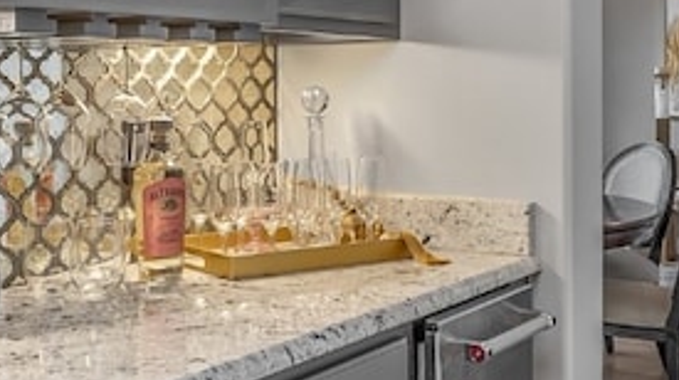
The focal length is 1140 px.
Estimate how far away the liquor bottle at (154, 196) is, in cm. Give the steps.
Edges: (147, 118), (166, 272)
Actual size: about 28.4 cm
Apparent size = sqrt((166 - 147)^2 + (272 - 118)^2) = 155 px
Depth = focal length * actual size / apparent size = 1140 * 28.4 / 155 = 208.9 cm
